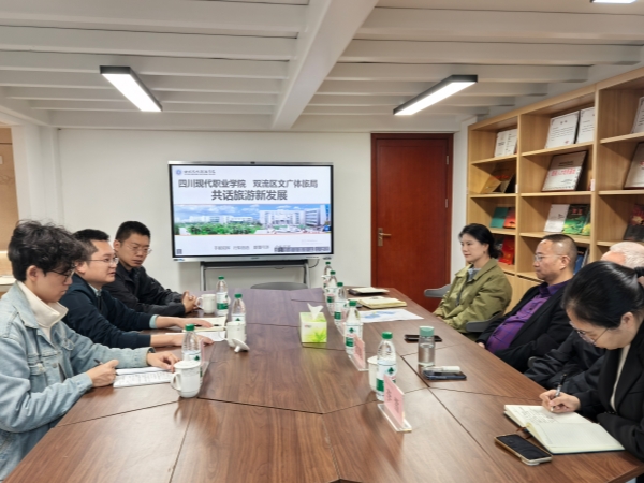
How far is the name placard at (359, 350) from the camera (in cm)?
210.9
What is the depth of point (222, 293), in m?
2.954
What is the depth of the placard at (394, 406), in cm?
155.6
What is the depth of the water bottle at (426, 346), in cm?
208.9
